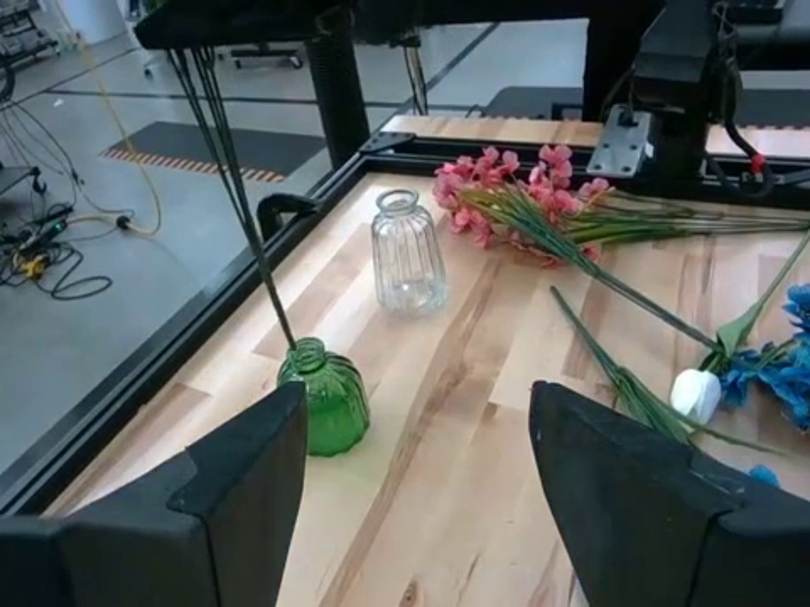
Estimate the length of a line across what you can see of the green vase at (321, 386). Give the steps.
True span ≈ 9.0 cm
Opposite edges: (300, 338), (350, 448)
Span in the image = √((350 - 300)² + (448 - 338)²) = 121 px
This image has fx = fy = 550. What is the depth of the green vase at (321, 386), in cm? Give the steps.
Distance from the camera = focal length · true span / span in the image = 550 · 9.0 / 121 = 40.9 cm
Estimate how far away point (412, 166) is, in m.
0.70
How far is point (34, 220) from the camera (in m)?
2.77
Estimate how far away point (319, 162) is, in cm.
276.2
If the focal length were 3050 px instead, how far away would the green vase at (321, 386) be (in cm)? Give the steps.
Distance from the camera = focal length · true span / span in the image = 3050 · 9.0 / 121 = 226.9 cm
